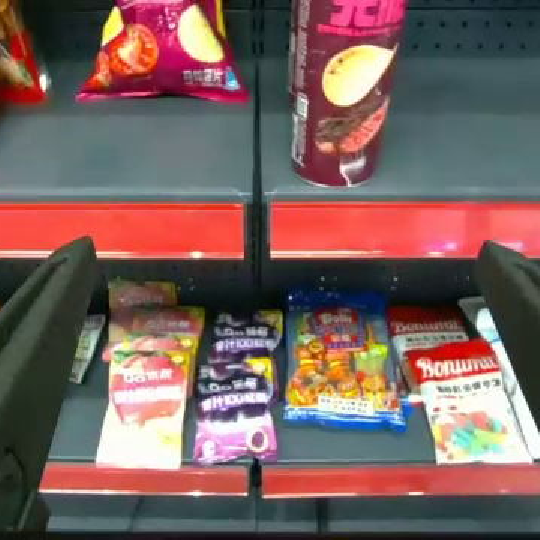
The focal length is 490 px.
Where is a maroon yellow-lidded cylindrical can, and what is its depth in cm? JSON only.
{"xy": [348, 29], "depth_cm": 28.8}
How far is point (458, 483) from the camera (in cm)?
63.6
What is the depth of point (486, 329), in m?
0.719
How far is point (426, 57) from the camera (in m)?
0.569
